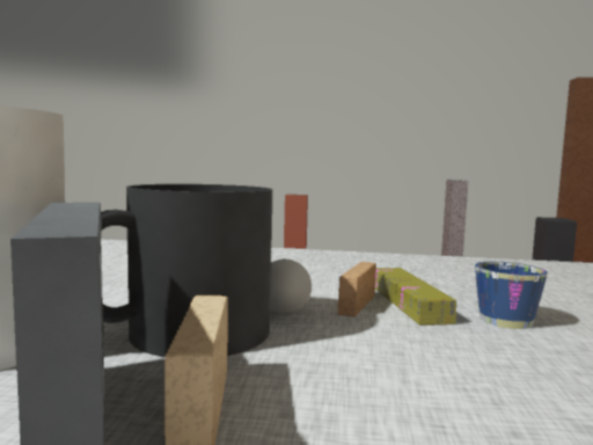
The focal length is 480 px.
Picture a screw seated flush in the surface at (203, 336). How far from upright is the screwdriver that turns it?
0°

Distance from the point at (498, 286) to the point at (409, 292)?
6 cm

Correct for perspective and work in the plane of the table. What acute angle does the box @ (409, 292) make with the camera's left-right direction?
81°

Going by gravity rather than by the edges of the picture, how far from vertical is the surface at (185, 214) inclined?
0°

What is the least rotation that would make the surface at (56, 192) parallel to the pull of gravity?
1°

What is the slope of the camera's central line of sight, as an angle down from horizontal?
7°

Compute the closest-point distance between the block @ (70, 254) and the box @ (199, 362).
2 cm

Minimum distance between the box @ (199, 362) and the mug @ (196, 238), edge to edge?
2 cm

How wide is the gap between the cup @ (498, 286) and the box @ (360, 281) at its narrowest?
8 cm

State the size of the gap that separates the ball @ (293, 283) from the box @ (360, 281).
2 cm

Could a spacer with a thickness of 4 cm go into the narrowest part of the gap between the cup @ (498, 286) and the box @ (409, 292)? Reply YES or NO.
NO

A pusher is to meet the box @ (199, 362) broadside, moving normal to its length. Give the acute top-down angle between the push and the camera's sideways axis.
4°

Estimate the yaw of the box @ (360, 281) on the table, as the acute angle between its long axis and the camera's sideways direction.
68°

